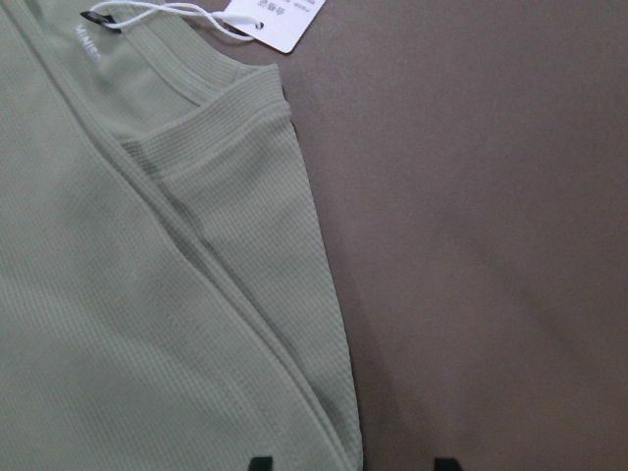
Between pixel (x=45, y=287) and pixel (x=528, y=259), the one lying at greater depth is pixel (x=45, y=287).
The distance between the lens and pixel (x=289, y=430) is 6.7 inches.
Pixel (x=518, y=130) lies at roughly 7.2 inches from the camera.
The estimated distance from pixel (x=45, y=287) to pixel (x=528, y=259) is 7.9 inches.
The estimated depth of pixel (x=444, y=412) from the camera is 6.5 inches.
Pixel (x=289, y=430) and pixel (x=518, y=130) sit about 5.8 inches from each other.
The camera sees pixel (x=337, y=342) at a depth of 6.8 inches.
